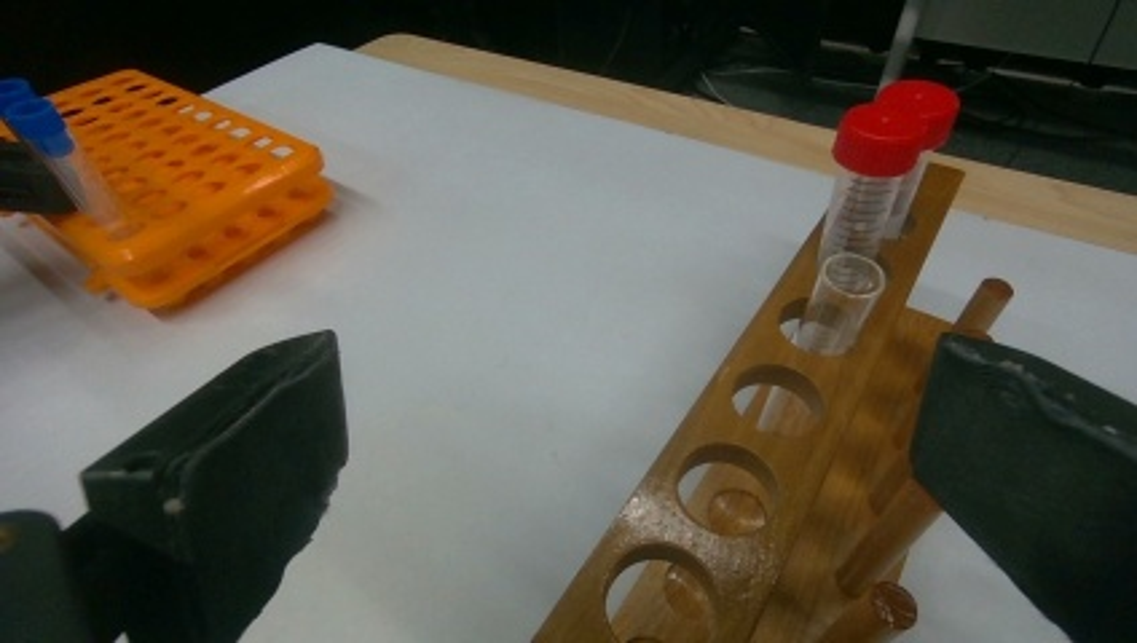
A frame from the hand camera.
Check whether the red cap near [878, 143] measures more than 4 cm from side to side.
no
